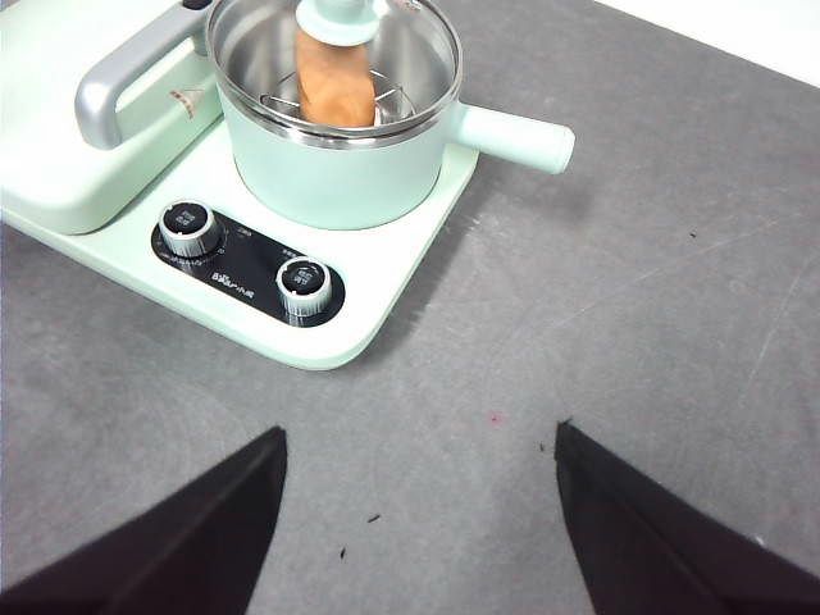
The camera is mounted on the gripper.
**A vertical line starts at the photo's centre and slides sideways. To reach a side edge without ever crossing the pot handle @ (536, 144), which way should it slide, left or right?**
Left.

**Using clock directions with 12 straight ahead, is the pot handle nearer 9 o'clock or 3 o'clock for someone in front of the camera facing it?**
9 o'clock.

